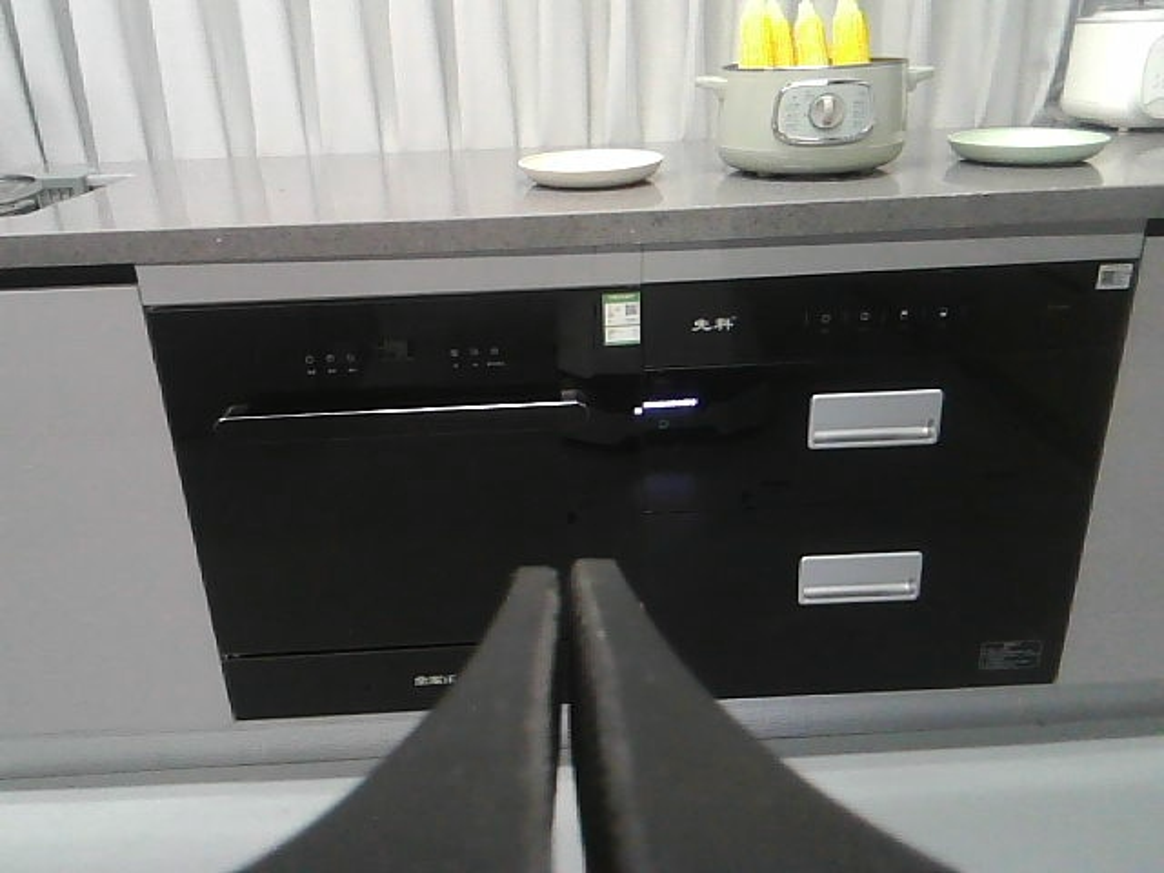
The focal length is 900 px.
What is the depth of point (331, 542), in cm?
116.9
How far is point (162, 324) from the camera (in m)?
1.05
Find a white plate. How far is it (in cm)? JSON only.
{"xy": [1088, 144], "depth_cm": 112.9}
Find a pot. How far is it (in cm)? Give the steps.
Position in the image: (790, 119)
Endpoints: (815, 68), (819, 174)
Span in the image = sqrt((819 - 815)^2 + (174 - 68)^2) = 106 px
Physical span: about 12.3 cm
Distance = focal length * physical span / span in the image = 900 * 12.3 / 106 = 104.4 cm
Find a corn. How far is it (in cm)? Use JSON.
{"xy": [850, 31], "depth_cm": 119.4}
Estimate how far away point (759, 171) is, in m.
1.16
